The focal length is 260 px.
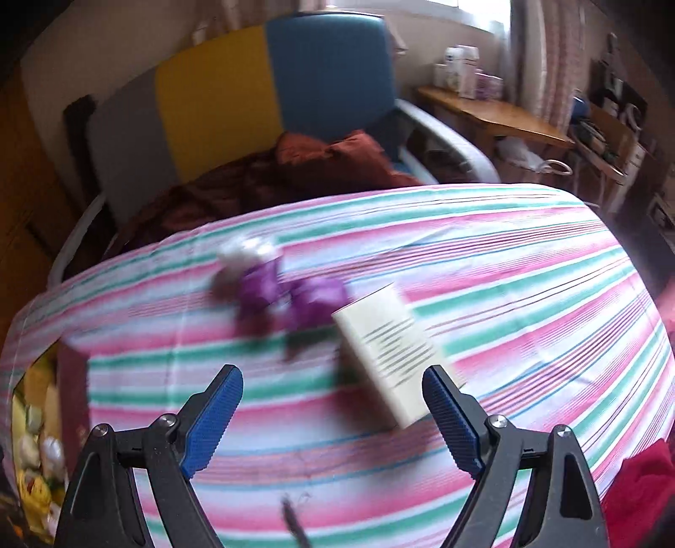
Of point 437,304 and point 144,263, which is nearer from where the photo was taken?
point 437,304

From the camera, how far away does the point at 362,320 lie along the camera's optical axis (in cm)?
18.3

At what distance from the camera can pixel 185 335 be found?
24.2 cm

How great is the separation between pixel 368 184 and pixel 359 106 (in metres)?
0.498

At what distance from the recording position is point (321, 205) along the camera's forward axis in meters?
0.343

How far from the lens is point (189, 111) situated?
56.3cm

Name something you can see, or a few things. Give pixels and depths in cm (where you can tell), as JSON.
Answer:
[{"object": "bedsheet", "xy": [527, 295], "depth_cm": 23.3}, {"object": "gold box", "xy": [72, 380]}]

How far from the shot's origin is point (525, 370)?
0.188 meters

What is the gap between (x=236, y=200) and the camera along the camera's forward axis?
59.8 centimetres

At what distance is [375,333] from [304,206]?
237mm

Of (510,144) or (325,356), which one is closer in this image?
(325,356)

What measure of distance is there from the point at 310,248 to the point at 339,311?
0.131 m

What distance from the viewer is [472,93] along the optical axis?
67.4 cm

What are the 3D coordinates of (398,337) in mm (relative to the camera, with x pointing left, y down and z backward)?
(-46, 30, -172)

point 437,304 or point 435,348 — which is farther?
point 437,304

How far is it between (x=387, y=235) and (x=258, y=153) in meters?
0.581

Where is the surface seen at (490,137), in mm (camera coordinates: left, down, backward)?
(-476, -468, -563)

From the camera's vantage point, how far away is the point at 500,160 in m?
0.680
